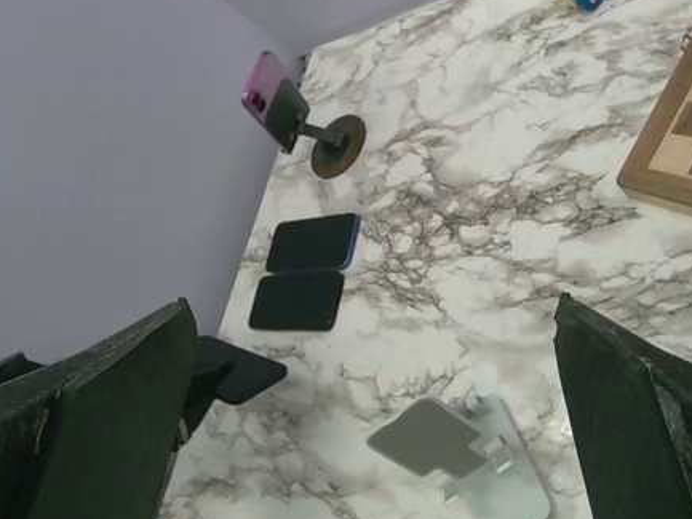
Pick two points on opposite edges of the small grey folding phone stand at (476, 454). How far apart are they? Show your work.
Real size ≈ 8.0 cm
Edge pixels: (445, 493), (508, 417)
Size in the image = sqrt((508 - 445)^2 + (493 - 417)^2) = 99 px
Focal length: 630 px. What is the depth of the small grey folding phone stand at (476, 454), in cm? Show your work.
Distance from the camera = focal length * real size / size in the image = 630 * 8.0 / 99 = 50.9 cm
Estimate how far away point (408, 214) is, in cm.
69.7
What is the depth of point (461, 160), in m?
0.68
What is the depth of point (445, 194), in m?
0.67
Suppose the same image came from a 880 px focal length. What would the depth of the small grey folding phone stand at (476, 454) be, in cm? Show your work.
Distance from the camera = focal length * real size / size in the image = 880 * 8.0 / 99 = 71.1 cm
